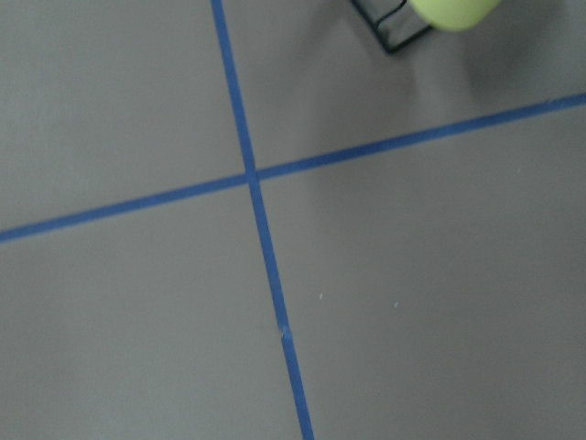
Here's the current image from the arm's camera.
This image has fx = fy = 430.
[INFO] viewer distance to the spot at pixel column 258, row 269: 14.1 inches
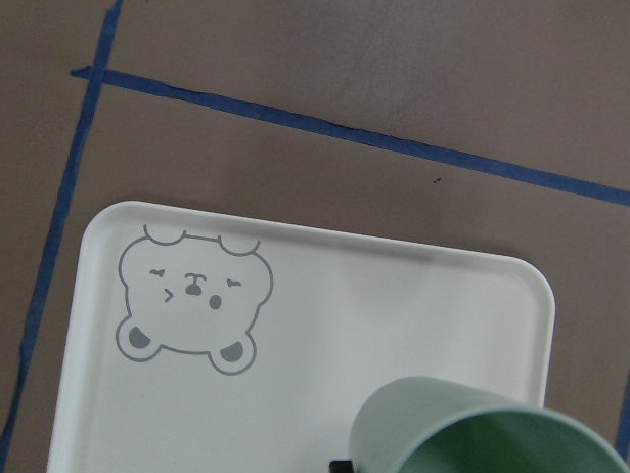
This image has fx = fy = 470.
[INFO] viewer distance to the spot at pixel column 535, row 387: 12.5 inches
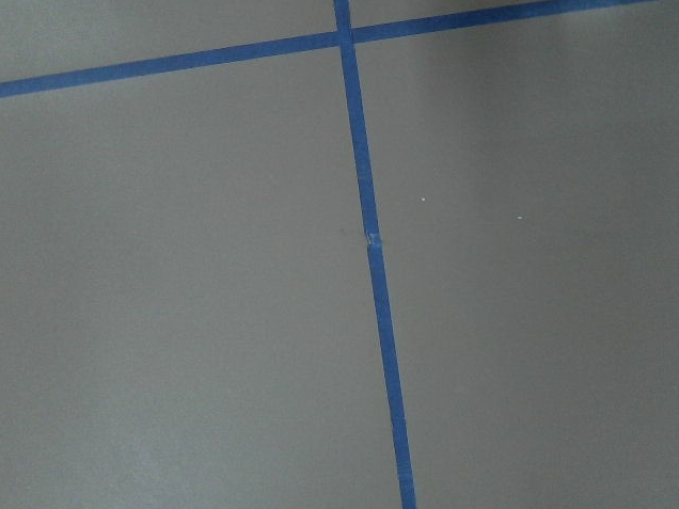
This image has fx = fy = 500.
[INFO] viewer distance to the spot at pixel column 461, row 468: 13.7 inches
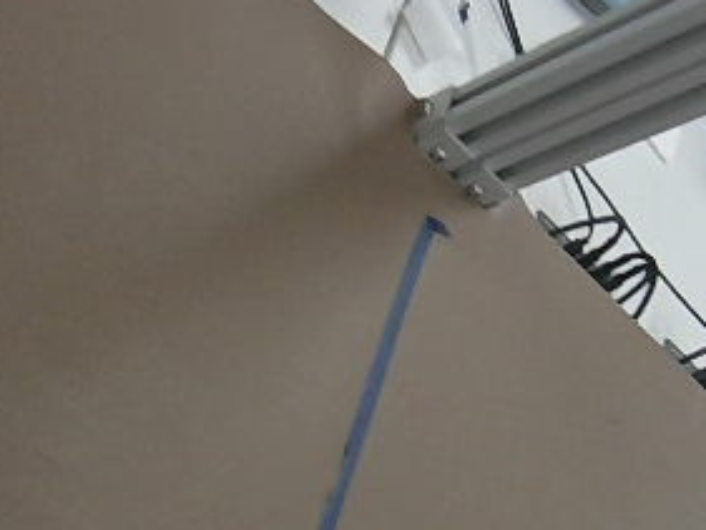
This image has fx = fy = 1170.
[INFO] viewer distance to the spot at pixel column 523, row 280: 26.8 inches
